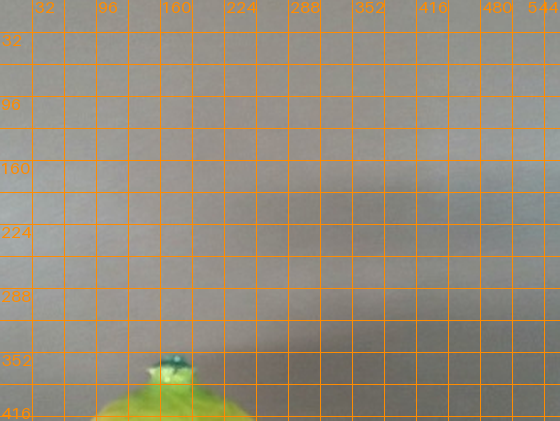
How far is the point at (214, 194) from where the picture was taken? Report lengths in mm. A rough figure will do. 277
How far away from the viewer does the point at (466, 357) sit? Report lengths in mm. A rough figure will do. 286
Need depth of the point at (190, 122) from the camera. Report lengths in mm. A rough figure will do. 277
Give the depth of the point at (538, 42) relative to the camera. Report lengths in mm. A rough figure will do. 291
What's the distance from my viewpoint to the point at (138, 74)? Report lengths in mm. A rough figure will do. 275
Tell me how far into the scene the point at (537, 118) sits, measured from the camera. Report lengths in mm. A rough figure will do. 291
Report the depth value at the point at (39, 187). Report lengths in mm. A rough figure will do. 270
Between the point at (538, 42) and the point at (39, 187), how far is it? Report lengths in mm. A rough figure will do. 222
